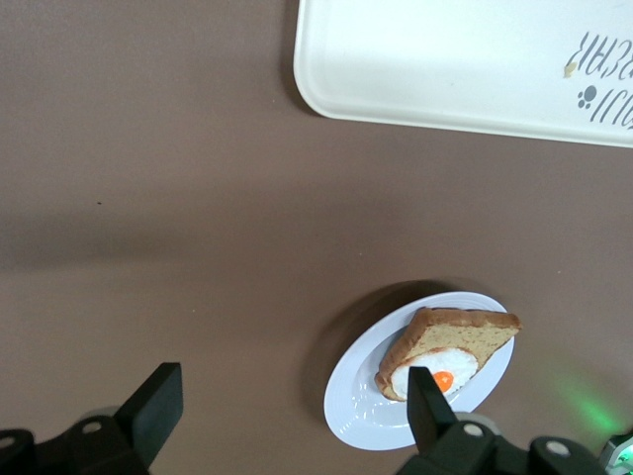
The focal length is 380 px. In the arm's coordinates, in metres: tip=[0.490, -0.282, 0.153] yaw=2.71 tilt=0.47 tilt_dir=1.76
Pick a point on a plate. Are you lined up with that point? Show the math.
Plate: pixel (368, 421)
Where the gripper would land: (246, 234)
Gap right in the picture ≈ 0.105 m
Gap up in the picture ≈ -0.235 m
Picture right, in the arm's axes = (cos(yaw), sin(yaw)) = (cos(2.71), sin(2.71)) = (-0.908, 0.418)
Picture up, in the arm's axes = (-sin(yaw), cos(yaw)) = (-0.418, -0.908)
Move = gap right × picture right + gap up × picture up = 0.105 × (-0.908, 0.418) + (-0.235) × (-0.418, -0.908) = (0.003, 0.257) m
Goal = tip + move = (0.490, -0.282) + (0.003, 0.257) = (0.493, -0.025) m
Distance to move = √(0.003² + 0.257²) = 0.257 m
Lined up (within 0.02 m)? 0.257 ≥ 0.02, so no
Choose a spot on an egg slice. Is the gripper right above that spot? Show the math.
Egg slice: pixel (451, 366)
Where the gripper would land: (246, 234)
Gap right in the picture ≈ 0.182 m
Gap up in the picture ≈ -0.157 m
Picture right, in the arm's axes = (cos(yaw), sin(yaw)) = (cos(2.71), sin(2.71)) = (-0.908, 0.418)
Picture up, in the arm's axes = (-sin(yaw), cos(yaw)) = (-0.418, -0.908)
Move = gap right × picture right + gap up × picture up = 0.182 × (-0.908, 0.418) + (-0.157) × (-0.418, -0.908) = (-0.100, 0.219) m
Goal = tip + move = (0.490, -0.282) + (-0.100, 0.219) = (0.390, -0.063) m
Distance to move = √((-0.100)² + 0.219²) = 0.241 m
Lined up (within 0.02 m)? 0.241 ≥ 0.02, so no
